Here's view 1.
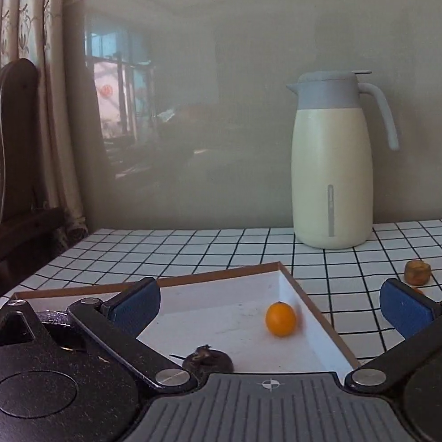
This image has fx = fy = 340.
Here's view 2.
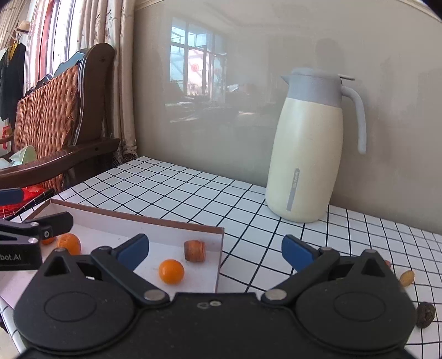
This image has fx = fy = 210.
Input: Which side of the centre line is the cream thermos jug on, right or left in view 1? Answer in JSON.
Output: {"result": "right"}
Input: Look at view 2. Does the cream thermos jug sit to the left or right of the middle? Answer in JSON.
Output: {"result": "right"}
